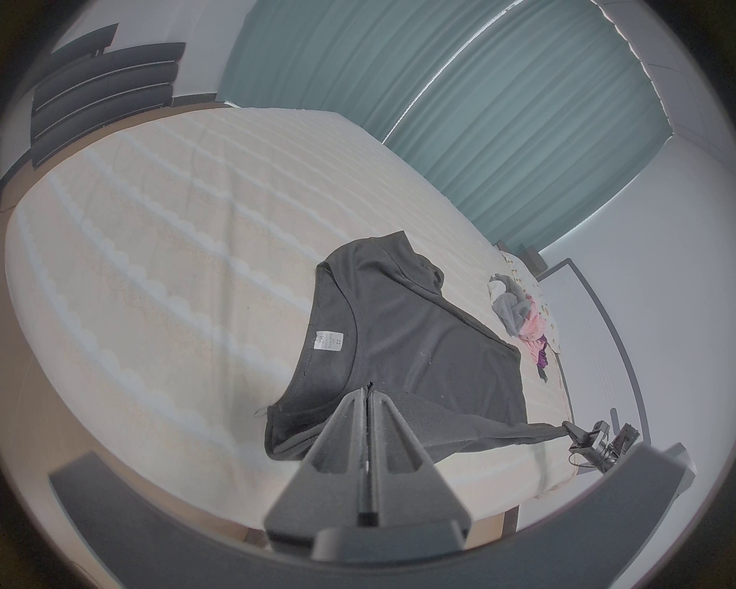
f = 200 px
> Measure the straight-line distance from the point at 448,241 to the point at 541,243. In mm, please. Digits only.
1637
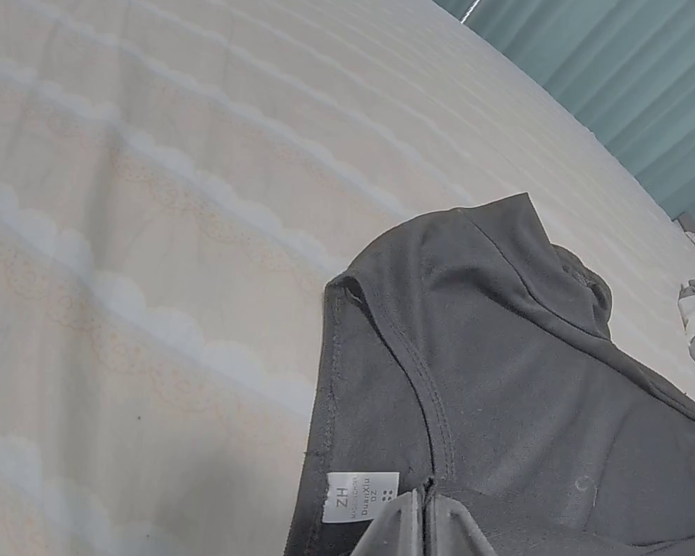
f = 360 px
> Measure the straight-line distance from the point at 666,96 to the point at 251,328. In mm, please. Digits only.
1682
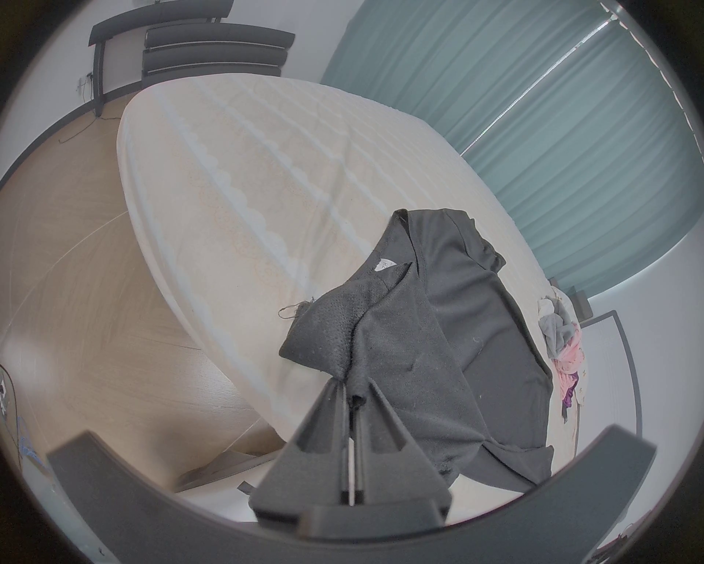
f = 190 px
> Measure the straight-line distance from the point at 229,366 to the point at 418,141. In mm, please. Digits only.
754
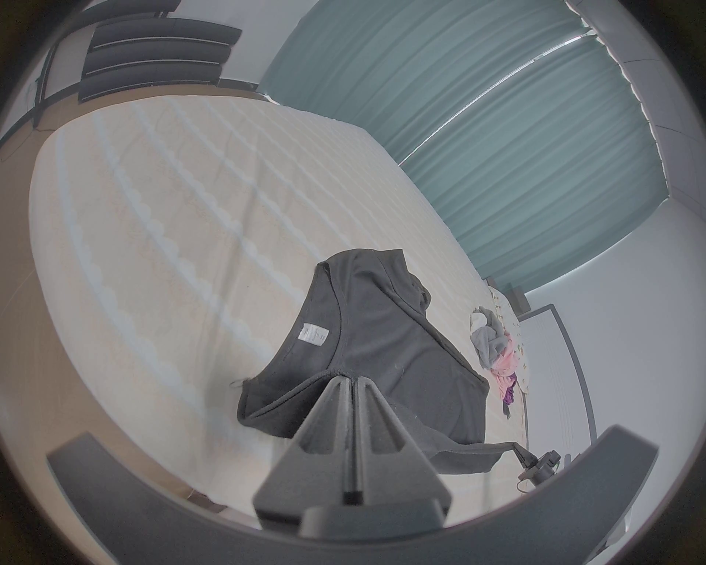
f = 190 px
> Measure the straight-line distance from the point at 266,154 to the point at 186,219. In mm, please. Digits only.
225
